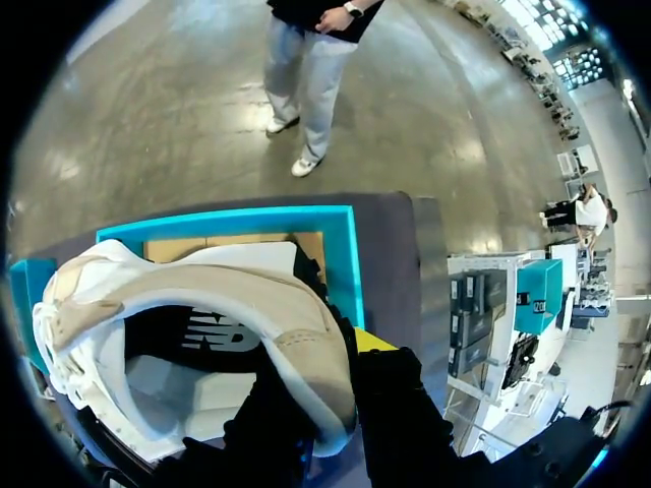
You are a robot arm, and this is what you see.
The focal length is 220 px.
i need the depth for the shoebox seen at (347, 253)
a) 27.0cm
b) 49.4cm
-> a) 27.0cm
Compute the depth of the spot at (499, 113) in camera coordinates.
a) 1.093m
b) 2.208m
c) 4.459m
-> b) 2.208m
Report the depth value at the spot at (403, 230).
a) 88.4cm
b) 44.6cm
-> b) 44.6cm
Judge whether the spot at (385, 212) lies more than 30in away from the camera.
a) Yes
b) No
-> b) No
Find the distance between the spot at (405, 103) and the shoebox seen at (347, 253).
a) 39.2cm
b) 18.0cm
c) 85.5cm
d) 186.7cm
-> d) 186.7cm
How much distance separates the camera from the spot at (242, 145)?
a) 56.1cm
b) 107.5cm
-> b) 107.5cm
